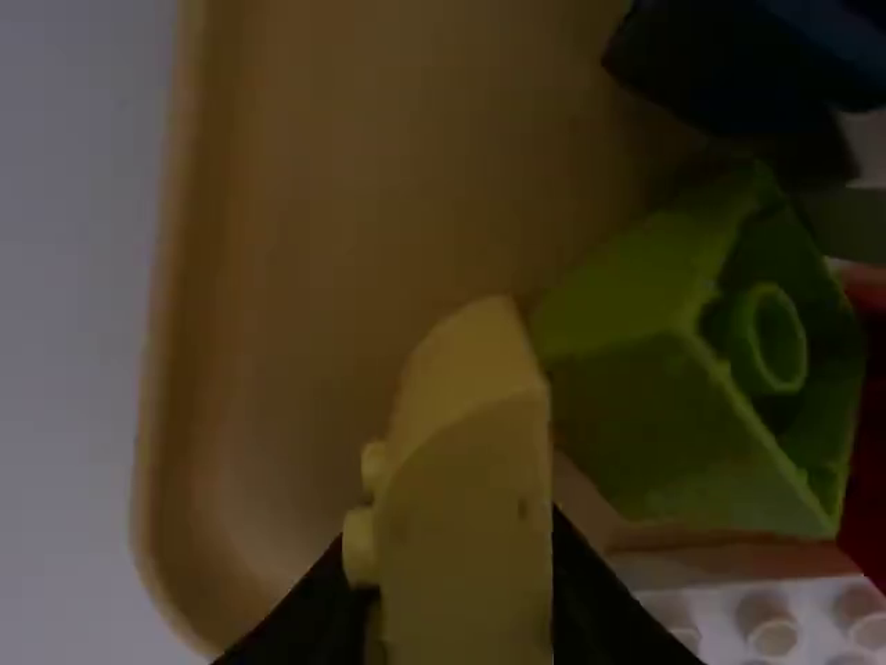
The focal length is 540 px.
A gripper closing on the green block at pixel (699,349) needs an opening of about 0.039 metres.
